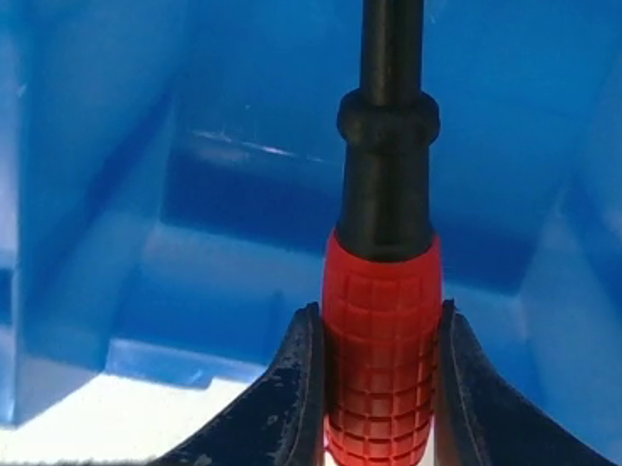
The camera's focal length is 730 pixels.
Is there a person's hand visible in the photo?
No, there isn't.
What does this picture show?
A dark gripper is holding a red and black tool that looks like a screwdriver, with a shiny blue plastic container behind it.
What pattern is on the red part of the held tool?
A grid of dark lines
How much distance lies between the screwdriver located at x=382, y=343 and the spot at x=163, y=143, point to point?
12.9 centimeters
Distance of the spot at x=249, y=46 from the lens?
22.1 centimeters
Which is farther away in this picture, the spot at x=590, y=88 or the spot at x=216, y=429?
the spot at x=590, y=88
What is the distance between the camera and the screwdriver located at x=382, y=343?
12.5 centimeters
